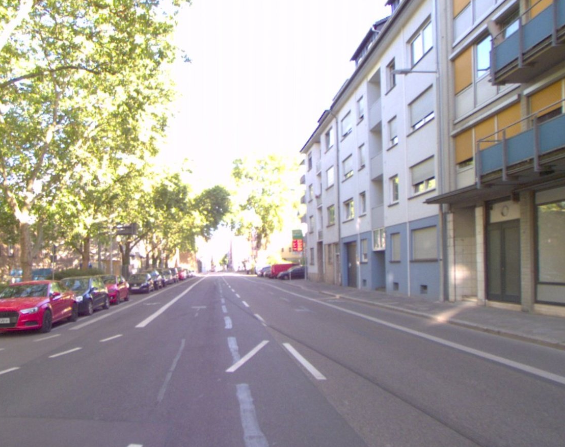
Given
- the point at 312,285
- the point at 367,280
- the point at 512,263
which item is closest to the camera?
the point at 512,263

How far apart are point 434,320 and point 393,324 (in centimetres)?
144

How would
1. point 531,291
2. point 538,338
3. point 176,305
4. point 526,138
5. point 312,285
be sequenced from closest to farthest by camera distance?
point 538,338, point 526,138, point 531,291, point 176,305, point 312,285

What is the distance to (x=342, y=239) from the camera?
109ft

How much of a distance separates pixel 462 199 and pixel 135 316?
1171cm

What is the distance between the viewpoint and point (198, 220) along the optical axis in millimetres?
60147

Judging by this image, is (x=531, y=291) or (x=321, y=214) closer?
(x=531, y=291)

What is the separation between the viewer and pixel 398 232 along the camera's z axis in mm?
23372

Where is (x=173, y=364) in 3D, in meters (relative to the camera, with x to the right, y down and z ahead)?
(-1.99, 2.52, 7.85)

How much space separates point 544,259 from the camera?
13987mm

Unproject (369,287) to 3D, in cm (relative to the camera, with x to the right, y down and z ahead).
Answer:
(465, 380, 2739)

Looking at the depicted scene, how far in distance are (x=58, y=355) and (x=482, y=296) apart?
43.5 feet

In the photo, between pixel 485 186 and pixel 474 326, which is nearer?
pixel 474 326

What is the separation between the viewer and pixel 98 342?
10.3 meters

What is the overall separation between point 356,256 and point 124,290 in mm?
15322

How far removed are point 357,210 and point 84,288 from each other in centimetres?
1722

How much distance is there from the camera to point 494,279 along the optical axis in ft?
51.5

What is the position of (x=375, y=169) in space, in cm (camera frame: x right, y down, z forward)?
(471, -274, 2694)

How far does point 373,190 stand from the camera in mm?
27392

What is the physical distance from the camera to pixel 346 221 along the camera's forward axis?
3213cm

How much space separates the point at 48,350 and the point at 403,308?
12.6m

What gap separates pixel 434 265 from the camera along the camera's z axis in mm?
19578

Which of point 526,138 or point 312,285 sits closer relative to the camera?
point 526,138
